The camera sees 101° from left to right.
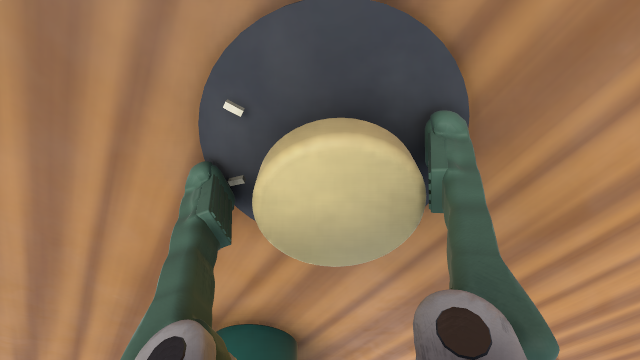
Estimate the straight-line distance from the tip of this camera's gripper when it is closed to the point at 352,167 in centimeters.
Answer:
5.1

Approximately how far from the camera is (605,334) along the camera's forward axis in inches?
11.11

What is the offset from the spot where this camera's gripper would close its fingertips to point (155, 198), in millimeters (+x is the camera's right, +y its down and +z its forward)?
(-103, 21, 30)

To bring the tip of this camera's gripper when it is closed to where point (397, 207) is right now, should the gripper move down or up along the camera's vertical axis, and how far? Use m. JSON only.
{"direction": "down", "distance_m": 0.020}

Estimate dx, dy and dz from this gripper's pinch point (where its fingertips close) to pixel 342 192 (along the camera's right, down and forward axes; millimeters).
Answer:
(8, 14, -43)

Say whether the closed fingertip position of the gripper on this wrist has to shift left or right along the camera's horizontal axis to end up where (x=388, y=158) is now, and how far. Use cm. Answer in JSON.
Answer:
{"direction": "right", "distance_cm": 2.2}

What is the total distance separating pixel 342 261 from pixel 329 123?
0.199 feet

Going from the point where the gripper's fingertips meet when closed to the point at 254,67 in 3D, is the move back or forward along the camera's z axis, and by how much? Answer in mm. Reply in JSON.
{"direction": "back", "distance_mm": 28}

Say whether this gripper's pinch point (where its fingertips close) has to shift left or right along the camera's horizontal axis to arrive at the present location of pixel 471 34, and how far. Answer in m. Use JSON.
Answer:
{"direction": "right", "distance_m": 0.065}

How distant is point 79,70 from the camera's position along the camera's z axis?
0.395 feet

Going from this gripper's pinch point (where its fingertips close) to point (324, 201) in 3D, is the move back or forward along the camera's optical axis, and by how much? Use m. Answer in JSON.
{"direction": "back", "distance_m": 0.041}

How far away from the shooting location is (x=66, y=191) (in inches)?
6.36

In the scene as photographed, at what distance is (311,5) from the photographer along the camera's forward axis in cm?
9.8

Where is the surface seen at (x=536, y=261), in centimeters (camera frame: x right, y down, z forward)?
(16.9, 6.4, 20.7)

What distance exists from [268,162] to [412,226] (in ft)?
0.20

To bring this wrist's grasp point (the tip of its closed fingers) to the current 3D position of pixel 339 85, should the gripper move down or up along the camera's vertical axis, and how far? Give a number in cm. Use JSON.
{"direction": "up", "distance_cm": 3.0}

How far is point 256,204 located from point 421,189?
0.06m

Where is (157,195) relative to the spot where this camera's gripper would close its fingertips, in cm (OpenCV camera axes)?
(-10.1, 1.9, 2.9)

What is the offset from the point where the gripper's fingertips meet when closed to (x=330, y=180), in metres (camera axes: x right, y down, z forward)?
(0.003, 0.010, -0.046)

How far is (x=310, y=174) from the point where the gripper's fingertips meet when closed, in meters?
0.05
